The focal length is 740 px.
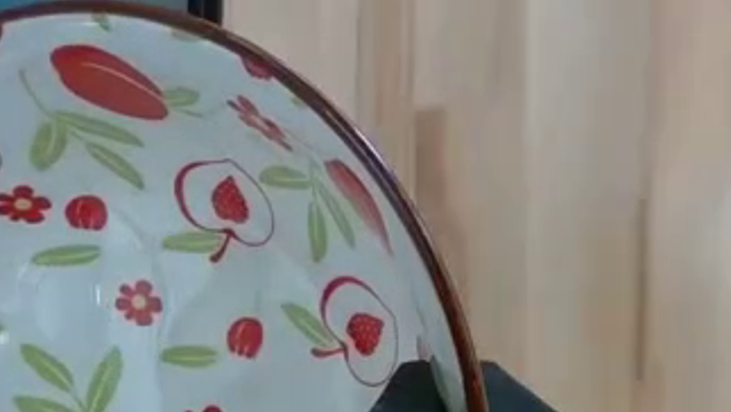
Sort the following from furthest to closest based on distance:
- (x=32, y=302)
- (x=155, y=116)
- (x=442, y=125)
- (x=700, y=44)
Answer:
(x=442, y=125) > (x=700, y=44) > (x=32, y=302) > (x=155, y=116)

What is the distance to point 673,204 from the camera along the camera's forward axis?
22.5 centimetres

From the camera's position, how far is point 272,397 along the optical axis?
0.14 metres

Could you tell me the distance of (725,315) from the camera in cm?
21.3

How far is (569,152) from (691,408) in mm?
90

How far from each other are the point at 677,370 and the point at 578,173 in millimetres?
70

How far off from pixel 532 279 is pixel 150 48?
0.17 metres

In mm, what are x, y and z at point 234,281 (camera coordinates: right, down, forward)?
(-25, 15, 142)

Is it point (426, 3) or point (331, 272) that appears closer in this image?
point (331, 272)

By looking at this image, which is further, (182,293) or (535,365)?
(535,365)

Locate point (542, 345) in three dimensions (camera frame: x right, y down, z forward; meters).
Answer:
(0.059, 0.046, 0.241)

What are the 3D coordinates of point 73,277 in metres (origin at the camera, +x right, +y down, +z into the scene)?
(-0.058, 0.014, 0.148)

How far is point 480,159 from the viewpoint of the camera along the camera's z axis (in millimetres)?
261

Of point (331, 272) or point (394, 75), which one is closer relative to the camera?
point (331, 272)

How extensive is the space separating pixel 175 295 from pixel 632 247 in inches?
5.82

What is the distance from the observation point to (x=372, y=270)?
121 millimetres

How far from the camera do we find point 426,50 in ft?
0.91

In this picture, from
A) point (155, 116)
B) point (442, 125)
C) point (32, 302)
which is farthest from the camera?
point (442, 125)

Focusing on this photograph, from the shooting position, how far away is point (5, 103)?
129 millimetres

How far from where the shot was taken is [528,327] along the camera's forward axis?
244 mm

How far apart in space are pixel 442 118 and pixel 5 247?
164 millimetres

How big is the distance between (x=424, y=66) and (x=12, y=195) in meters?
0.17

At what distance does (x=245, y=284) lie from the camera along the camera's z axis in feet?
0.46
